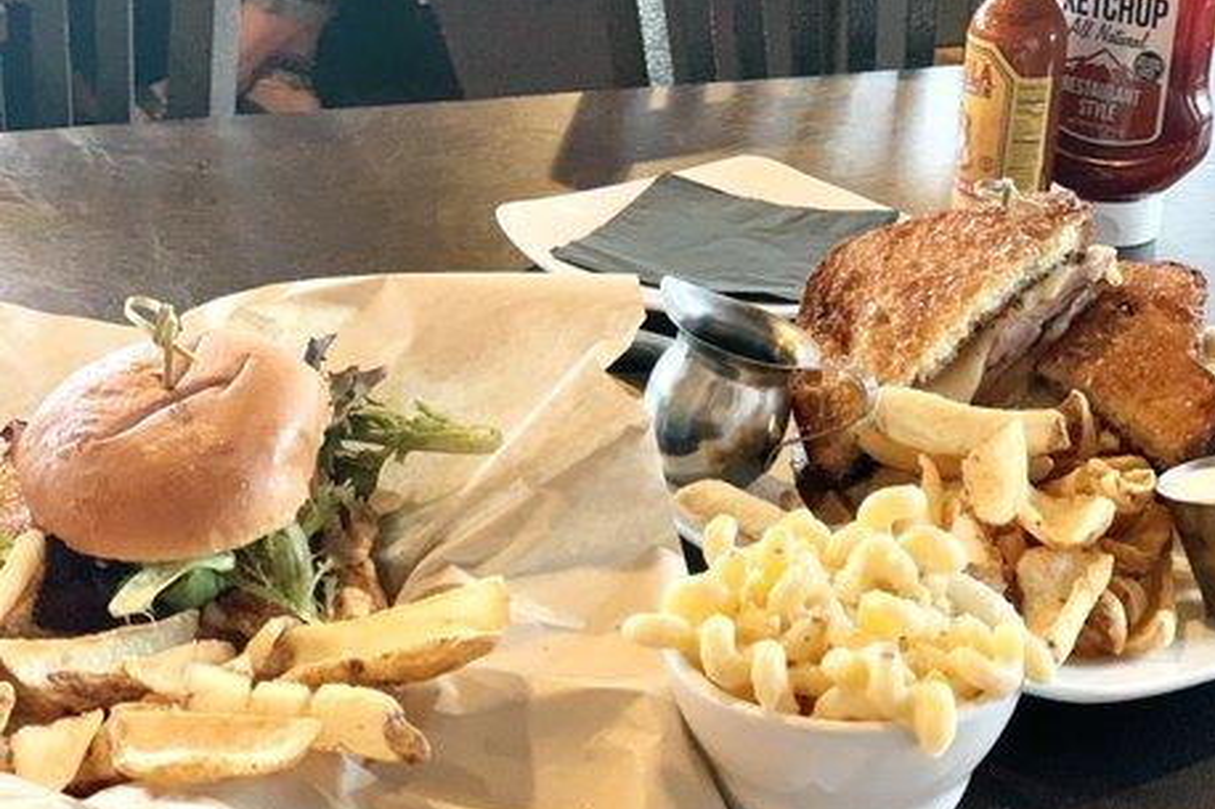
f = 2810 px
To grasp the french fry at column 322, row 704, the gripper must open about 1.8cm.
The estimated distance from the white ceramic bowl at column 831, row 770 to the grilled sandwich half at column 945, row 306 is 26.8cm.
